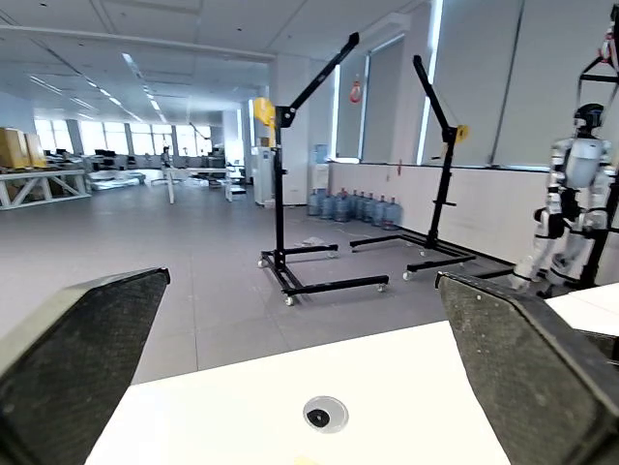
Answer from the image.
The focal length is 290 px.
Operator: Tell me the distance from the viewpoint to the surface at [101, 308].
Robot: roughly 6.7 cm
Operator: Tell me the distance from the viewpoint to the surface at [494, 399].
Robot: roughly 6.8 cm
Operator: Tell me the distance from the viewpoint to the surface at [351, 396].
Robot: roughly 41.1 cm
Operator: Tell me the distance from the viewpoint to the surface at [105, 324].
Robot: roughly 6.9 cm
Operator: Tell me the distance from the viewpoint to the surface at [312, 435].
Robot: roughly 35.8 cm
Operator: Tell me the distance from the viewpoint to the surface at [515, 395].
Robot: roughly 6.2 cm
